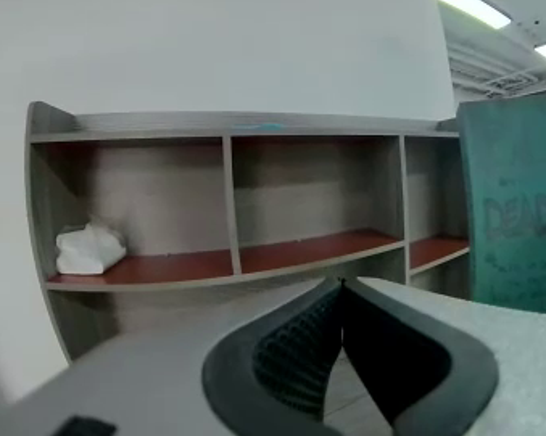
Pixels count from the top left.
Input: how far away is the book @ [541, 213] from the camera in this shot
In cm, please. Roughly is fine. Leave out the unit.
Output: 14
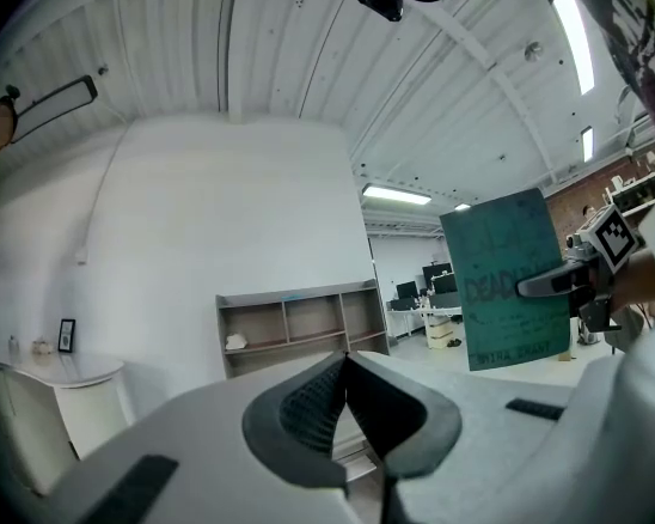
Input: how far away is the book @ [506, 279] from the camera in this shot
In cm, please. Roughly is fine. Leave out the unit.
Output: 19
